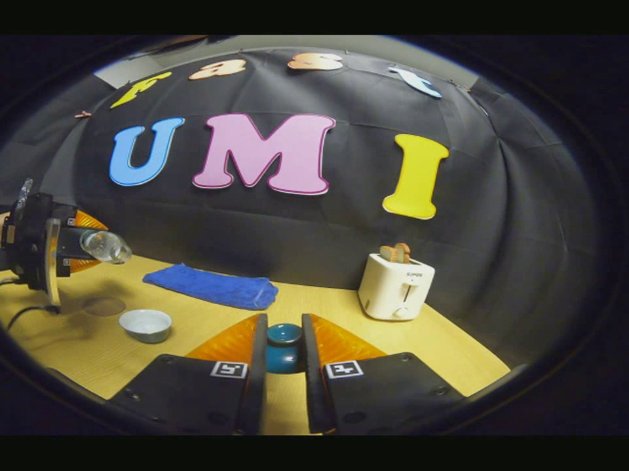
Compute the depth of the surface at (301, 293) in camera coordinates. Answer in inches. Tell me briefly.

The estimated depth of the surface at (301, 293) from the camera is 20 inches.

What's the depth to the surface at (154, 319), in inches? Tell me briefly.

Seen from the camera, the surface at (154, 319) lies at a depth of 8 inches.

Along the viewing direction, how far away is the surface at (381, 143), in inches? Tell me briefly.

The camera sees the surface at (381, 143) at a depth of 18 inches.

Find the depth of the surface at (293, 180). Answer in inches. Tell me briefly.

The surface at (293, 180) appears at a camera distance of 19 inches.

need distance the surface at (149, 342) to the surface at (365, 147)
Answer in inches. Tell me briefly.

The 3D distance between the surface at (149, 342) and the surface at (365, 147) comes to 26 inches.

